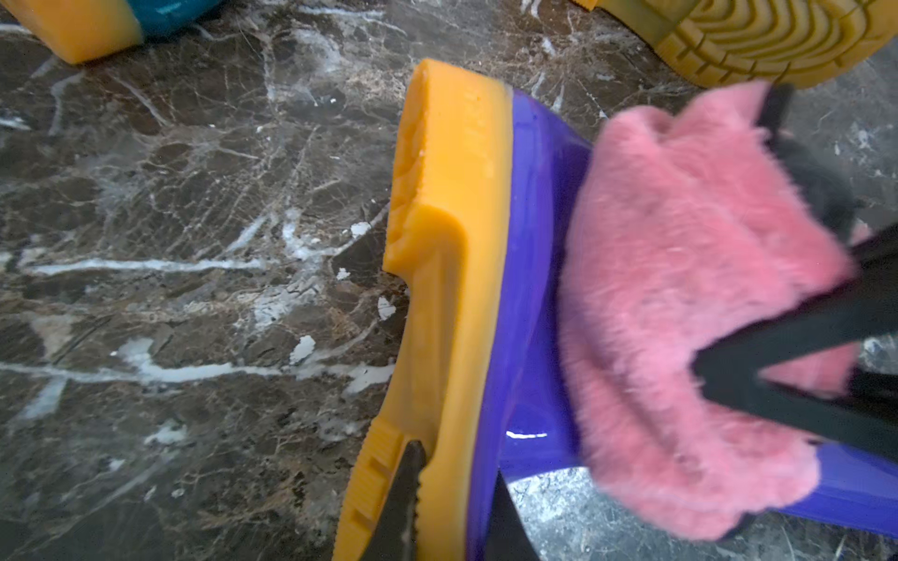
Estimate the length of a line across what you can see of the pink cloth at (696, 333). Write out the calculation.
True span ≈ 13.6 cm
Edge pixels: (664, 528), (737, 85)
Span in pixels = √((737 - 664)² + (528 - 85)²) = 449 px
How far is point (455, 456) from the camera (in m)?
0.064
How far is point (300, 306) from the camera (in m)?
0.141
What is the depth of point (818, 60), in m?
0.214
